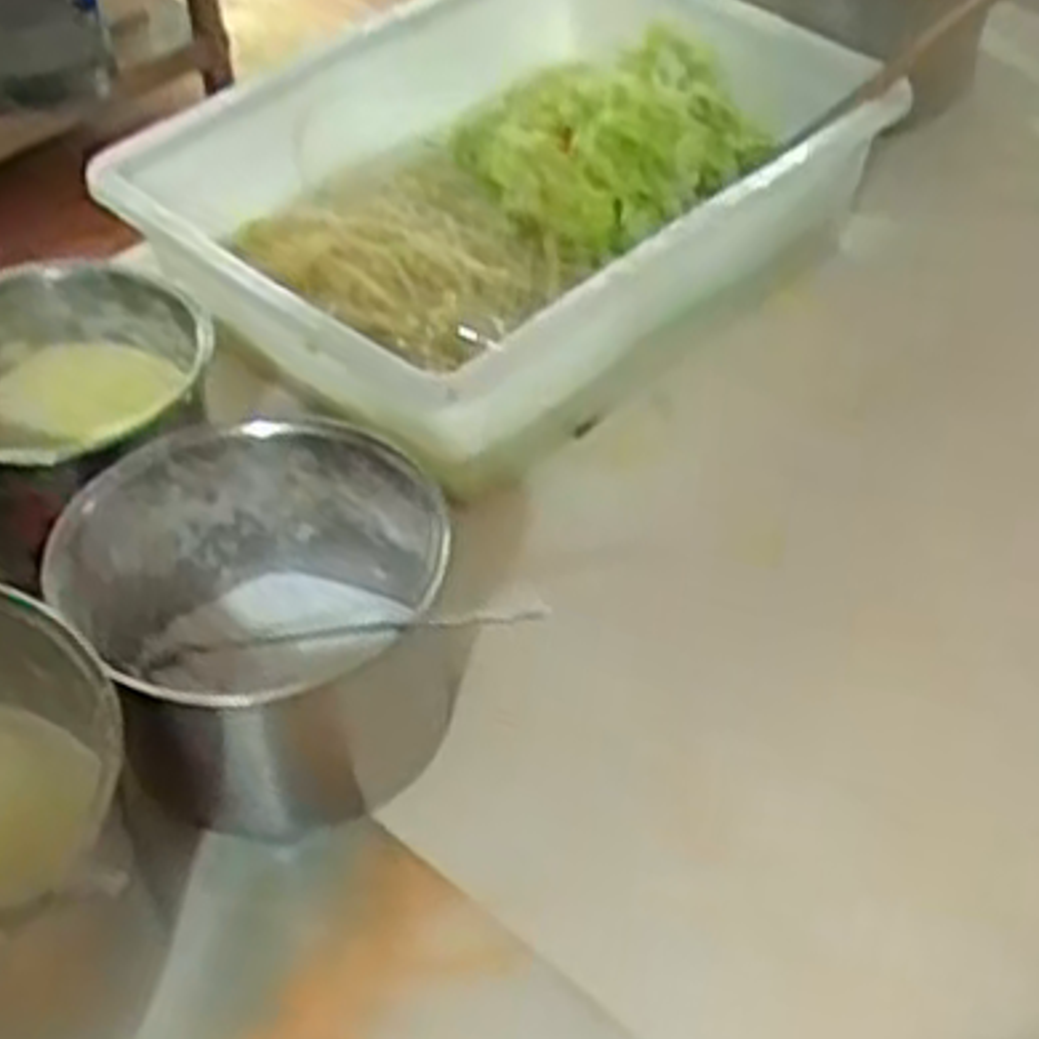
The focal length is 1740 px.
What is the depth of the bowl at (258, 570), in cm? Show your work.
Edge pixels: (70, 627), (474, 630)
Real span ≈ 17.1 cm
Span in the image = √((474 - 70)² + (630 - 627)²) = 404 px
Distance = focal length · real span / span in the image = 1740 · 17.1 / 404 = 73.6 cm
